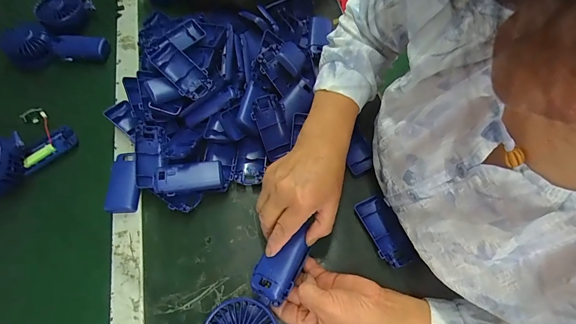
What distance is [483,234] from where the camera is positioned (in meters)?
0.255

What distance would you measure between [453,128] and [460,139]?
0.038ft

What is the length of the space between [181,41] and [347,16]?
0.828 ft

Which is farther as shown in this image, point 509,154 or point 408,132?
point 408,132

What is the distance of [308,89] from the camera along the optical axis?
493 millimetres

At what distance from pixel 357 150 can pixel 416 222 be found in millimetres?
162

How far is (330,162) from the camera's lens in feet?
1.145

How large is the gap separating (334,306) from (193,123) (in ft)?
1.076

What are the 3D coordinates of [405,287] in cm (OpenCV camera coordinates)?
(15.3, 16.4, 41.8)

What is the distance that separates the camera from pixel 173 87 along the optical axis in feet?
1.508

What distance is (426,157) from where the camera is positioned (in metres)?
0.303

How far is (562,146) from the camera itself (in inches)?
8.31

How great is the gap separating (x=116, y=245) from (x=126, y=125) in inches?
7.14

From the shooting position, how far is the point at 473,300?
283 millimetres

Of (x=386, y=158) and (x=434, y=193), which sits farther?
(x=386, y=158)

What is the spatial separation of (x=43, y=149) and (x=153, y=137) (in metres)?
0.174

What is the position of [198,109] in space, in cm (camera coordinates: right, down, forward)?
(-13.4, -7.9, 48.1)

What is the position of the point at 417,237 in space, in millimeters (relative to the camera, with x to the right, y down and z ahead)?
(136, 80, 336)

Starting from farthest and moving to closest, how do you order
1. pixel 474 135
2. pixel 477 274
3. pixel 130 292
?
pixel 130 292, pixel 477 274, pixel 474 135

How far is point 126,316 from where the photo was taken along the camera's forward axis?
15.32 inches

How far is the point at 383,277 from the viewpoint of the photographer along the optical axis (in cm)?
42.3

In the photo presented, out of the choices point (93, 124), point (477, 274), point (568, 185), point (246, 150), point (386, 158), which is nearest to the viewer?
point (568, 185)

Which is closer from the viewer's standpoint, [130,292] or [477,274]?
[477,274]
